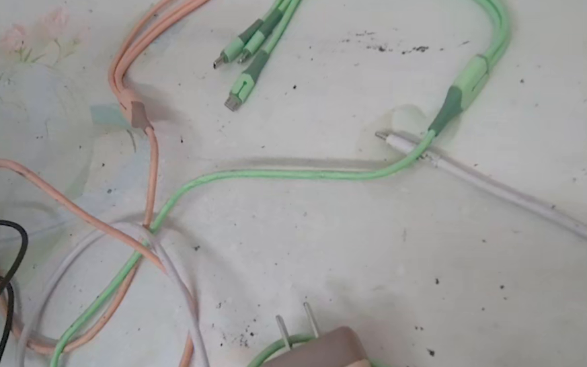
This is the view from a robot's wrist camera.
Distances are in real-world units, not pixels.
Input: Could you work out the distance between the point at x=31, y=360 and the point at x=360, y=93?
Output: 22.0 cm
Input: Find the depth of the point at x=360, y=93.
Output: 24.8 cm
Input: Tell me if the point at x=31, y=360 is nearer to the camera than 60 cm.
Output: yes
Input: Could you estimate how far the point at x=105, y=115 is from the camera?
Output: 30.1 cm
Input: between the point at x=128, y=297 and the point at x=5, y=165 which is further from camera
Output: the point at x=5, y=165
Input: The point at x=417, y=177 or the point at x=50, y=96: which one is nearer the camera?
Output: the point at x=417, y=177
